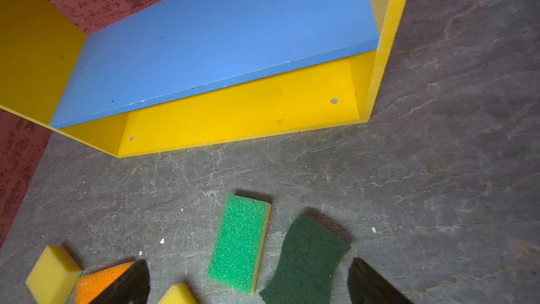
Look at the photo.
What's the lateral misalignment of the orange-topped sponge at (92, 284) relative to the jaws in mm?
Answer: left: 262 millimetres
wrist camera vertical offset from the gripper axis to the blue board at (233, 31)
Answer in mm.
Answer: up: 103 millimetres
In the direction the gripper is pointing, how far off is the orange-topped sponge at (92, 284) in mm?
Answer: 164 millimetres
The blue board: how far in front of the fingers, along the direction the hand points in mm?
Answer: 232 millimetres
How far must the arm move sideways so the gripper is aligned with the blue board in mm?
Answer: left: 11 millimetres
